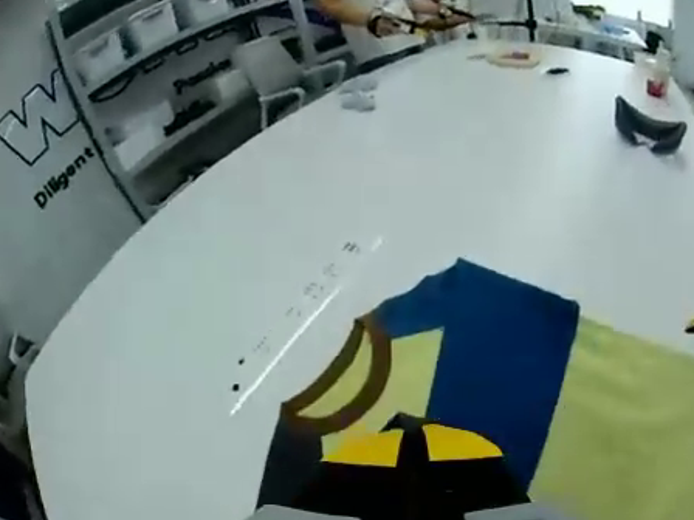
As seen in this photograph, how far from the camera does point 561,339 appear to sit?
0.842 feet

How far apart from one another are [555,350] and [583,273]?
4.62 inches

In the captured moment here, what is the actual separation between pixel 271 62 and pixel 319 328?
198.9cm

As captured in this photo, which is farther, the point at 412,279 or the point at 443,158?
the point at 443,158

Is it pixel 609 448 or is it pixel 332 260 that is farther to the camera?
pixel 332 260

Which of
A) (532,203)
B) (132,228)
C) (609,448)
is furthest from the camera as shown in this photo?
(132,228)

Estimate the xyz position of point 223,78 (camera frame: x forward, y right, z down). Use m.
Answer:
(1.773, -0.827, -1.159)

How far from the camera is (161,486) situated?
263 millimetres

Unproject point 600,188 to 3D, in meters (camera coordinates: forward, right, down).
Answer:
(0.393, 0.388, -0.123)

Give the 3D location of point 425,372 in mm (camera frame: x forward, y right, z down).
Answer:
(285, 71, 104)

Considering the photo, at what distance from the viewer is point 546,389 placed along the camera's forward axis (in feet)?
0.77

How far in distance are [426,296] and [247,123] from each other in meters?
2.44

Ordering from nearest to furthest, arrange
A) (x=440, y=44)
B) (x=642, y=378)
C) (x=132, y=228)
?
(x=642, y=378), (x=440, y=44), (x=132, y=228)

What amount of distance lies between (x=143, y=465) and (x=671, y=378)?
598 mm

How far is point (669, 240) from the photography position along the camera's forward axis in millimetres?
287

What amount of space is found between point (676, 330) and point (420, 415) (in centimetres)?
30.1

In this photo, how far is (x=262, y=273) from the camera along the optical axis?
453 mm

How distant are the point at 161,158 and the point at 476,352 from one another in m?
2.28

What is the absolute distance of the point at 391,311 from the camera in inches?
13.53

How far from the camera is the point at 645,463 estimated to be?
0.15 metres

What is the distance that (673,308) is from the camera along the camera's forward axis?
230 mm

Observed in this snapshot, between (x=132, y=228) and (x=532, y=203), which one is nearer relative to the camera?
(x=532, y=203)

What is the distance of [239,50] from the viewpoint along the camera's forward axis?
1.67m
